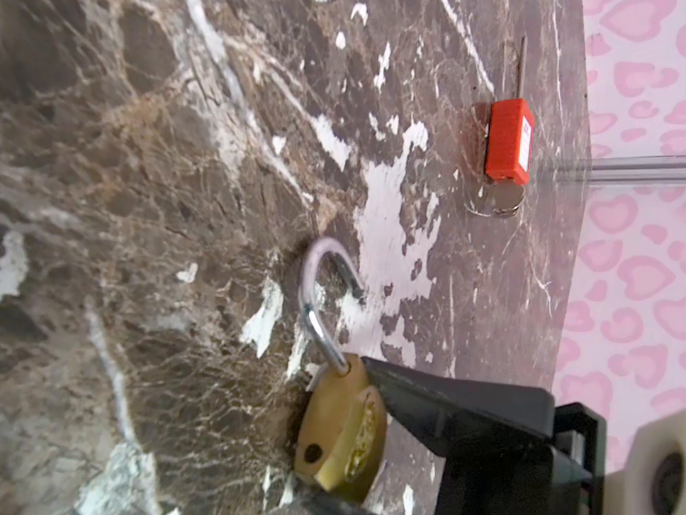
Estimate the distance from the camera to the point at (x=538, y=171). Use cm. About 50.0 cm.
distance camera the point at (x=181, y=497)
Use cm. About 12.8 cm.
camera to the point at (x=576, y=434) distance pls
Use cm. About 19.6 cm.
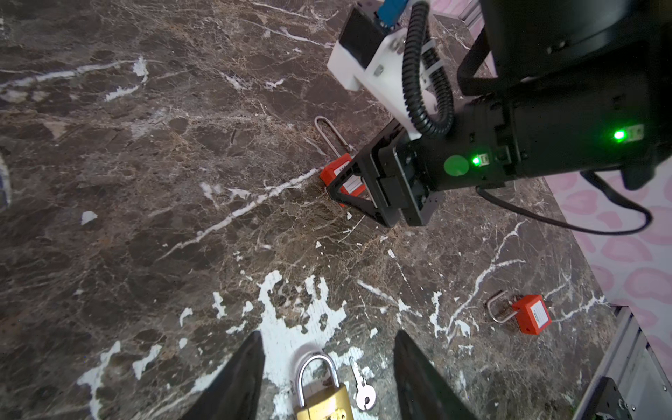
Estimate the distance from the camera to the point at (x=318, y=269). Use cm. About 24.4 cm.
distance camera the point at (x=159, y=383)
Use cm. About 17.0 cm.
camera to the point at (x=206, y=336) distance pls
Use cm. About 18.9 cm.
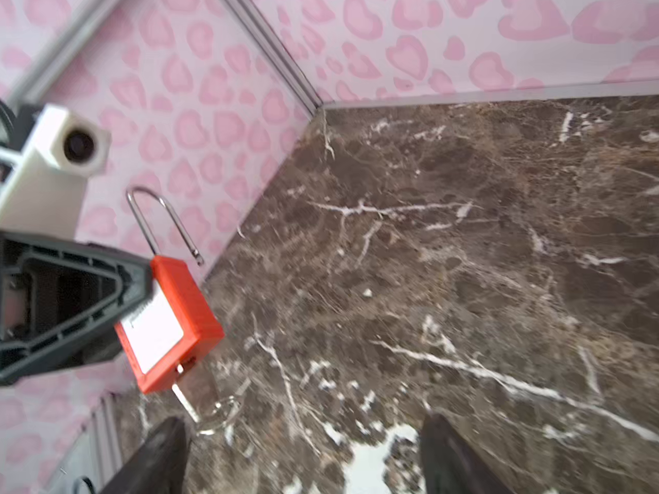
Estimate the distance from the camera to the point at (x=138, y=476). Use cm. About 6.9 cm.
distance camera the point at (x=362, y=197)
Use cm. About 52.3 cm.
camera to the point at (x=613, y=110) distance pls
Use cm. About 37.1 cm.
